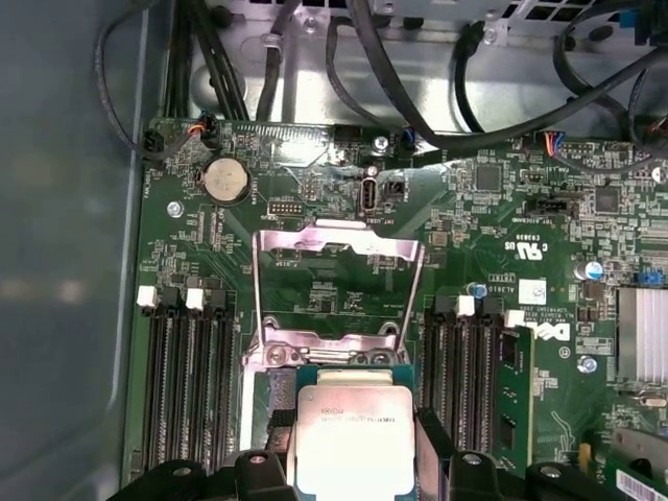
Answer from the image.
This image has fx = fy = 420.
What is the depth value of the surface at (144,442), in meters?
0.184 m

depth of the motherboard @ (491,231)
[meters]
0.195 m

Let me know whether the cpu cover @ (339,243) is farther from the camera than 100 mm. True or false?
True

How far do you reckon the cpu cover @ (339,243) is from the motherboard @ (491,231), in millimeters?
72 mm

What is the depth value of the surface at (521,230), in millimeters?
195 mm

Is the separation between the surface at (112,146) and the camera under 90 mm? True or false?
False

